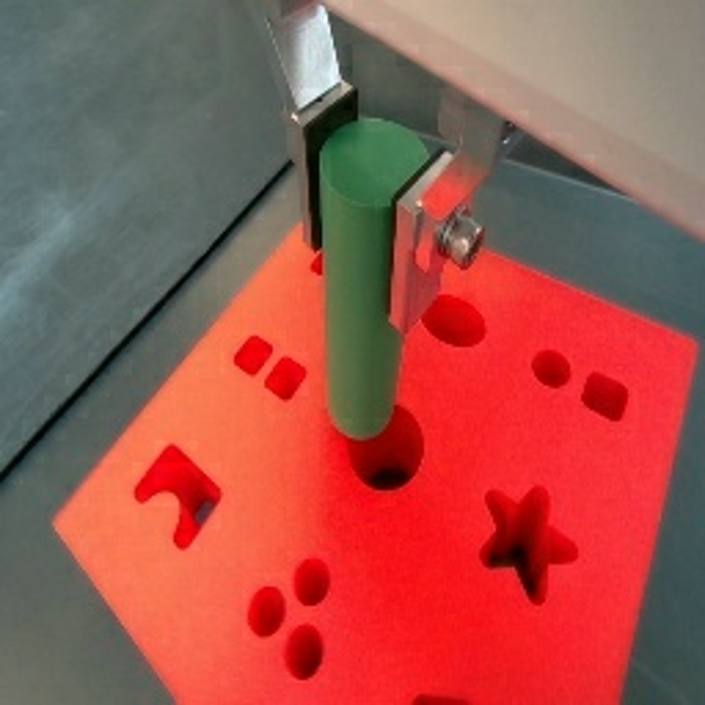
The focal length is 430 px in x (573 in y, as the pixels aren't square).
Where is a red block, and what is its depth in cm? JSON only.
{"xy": [447, 579], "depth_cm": 16.8}
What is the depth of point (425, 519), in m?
0.181
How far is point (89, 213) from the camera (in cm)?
32.2
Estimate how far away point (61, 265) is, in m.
0.308
